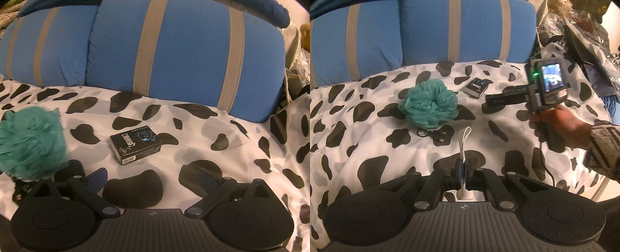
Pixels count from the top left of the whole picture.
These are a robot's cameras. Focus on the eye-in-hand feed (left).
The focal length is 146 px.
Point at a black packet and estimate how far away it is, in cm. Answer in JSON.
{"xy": [136, 144], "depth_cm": 22.3}
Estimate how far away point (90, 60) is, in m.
0.361
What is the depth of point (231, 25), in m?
0.251
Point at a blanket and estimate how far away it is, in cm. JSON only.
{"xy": [194, 147], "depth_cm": 24.8}
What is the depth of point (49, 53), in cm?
32.9
